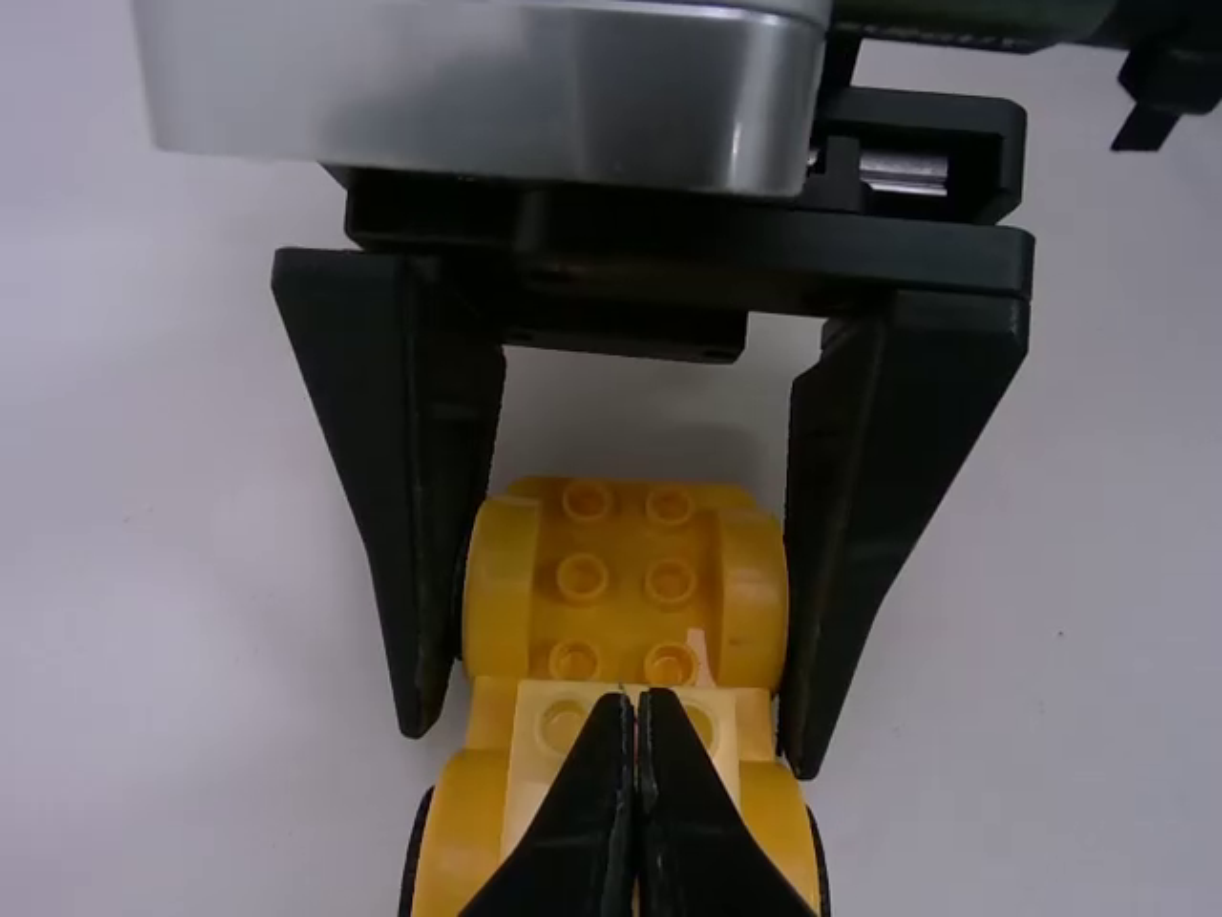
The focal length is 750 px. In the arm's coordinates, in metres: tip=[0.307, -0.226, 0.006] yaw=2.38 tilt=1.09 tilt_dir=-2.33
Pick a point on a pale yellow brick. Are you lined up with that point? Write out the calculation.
Pale yellow brick: at (556, 734)
Where the gripper would land if lowered straight down: (631, 811)
Error right in the picture ~ -0.009 m
Error up in the picture ~ 0.002 m
Picture right, in the arm's axes = (cos(yaw), sin(yaw)) = (cos(2.38), sin(2.38)) = (-0.724, 0.690)
Picture up, in the arm's axes = (-sin(yaw), cos(yaw)) = (-0.690, -0.724)
Move = error right * picture right + error up * picture up = -0.009 * (-0.724, 0.690) + 0.002 * (-0.690, -0.724) = (0.005, -0.008) m
Target = tip + move = (0.307, -0.226) + (0.005, -0.008) = (0.312, -0.234) m
Length of the move = sqrt(0.005**2 + (-0.008)**2) = 0.009 m
Lined up (within 0.02 m)? 0.009 < 0.02, so yes
